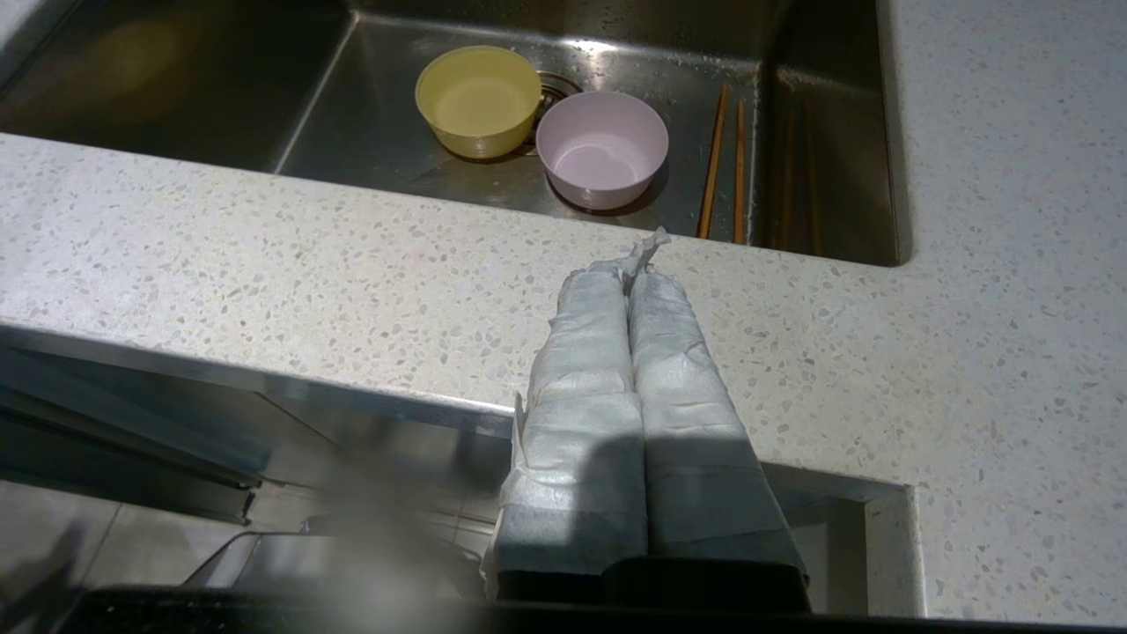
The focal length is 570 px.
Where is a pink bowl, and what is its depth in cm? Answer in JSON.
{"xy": [600, 133], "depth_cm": 55.5}
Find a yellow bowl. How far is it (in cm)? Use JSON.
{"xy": [479, 82], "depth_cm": 57.1}
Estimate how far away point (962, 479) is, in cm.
21.5
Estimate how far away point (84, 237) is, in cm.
26.7
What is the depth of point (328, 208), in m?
0.279
